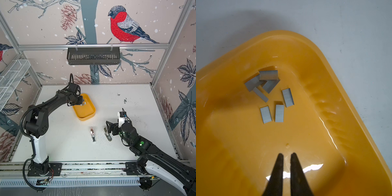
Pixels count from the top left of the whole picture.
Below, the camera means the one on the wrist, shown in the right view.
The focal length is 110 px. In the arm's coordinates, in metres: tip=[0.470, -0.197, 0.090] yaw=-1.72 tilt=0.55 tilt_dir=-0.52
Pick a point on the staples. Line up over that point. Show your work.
Staples: pixel (265, 116)
Spot straight below the gripper: (275, 134)
Offset right in the picture ≈ -0.014 m
Offset up in the picture ≈ 0.025 m
Picture right, in the arm's axes = (cos(yaw), sin(yaw)) = (cos(-1.72), sin(-1.72)) = (-0.149, -0.989)
Picture up, in the arm's axes = (-sin(yaw), cos(yaw)) = (0.989, -0.149)
Move = offset right × picture right + offset up × picture up = -0.014 × (-0.149, -0.989) + 0.025 × (0.989, -0.149) = (0.027, 0.010) m
Goal = tip + move = (0.470, -0.197) + (0.027, 0.010) = (0.497, -0.187) m
Distance to move = √(0.027² + 0.010²) = 0.029 m
Lined up before moving (within 0.02 m)? 0.029 ≥ 0.02, so no
